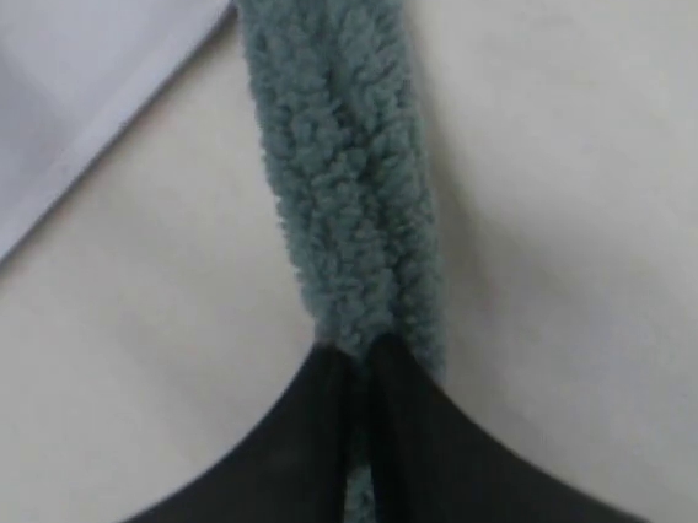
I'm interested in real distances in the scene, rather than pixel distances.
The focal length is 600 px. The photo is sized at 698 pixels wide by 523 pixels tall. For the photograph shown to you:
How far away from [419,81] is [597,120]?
44 millimetres

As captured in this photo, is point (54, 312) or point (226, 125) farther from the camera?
point (54, 312)

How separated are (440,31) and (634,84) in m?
0.05

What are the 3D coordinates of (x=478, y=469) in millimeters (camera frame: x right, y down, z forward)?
(15, 24, 71)

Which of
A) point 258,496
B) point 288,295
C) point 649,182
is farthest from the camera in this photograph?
point 288,295

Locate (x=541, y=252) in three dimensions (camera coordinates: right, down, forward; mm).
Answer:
(49, -2, 158)

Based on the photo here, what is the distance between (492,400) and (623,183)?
0.07 meters

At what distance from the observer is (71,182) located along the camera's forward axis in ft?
0.56

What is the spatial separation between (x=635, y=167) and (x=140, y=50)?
131 millimetres

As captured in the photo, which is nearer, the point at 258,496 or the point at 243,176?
the point at 258,496

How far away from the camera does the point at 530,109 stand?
0.15 metres

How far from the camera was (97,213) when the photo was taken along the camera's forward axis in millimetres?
173

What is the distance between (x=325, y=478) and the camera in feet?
0.23

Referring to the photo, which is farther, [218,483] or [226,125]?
[226,125]

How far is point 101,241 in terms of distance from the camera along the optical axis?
0.17 meters

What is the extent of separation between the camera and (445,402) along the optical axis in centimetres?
9.0

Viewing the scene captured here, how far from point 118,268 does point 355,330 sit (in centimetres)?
8.6

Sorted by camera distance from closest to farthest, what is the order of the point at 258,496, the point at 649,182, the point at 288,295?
the point at 258,496 < the point at 649,182 < the point at 288,295

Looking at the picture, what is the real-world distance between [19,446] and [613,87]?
0.666 ft

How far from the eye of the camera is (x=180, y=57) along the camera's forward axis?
15.9 cm

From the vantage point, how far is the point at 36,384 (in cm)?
18.9

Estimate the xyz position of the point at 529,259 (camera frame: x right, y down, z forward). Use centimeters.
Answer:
(4.7, -0.1, 15.9)

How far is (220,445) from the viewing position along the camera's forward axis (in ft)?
0.60
